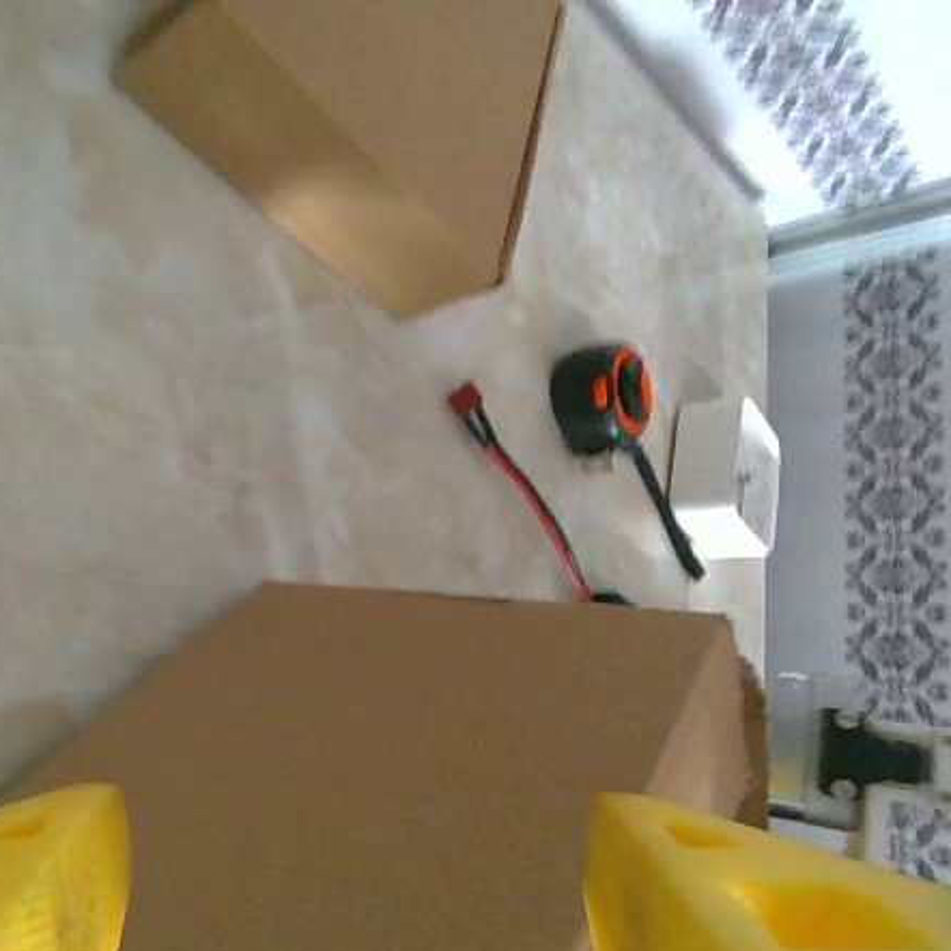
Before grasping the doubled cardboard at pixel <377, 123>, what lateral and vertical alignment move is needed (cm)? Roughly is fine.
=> 1 centimetre to the right, 7 centimetres up
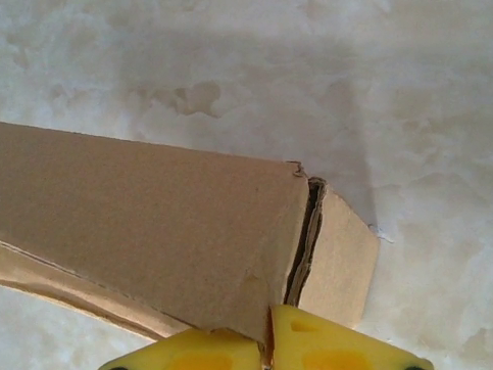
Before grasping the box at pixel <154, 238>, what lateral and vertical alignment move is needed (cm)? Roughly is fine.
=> 3 centimetres to the left, 2 centimetres up
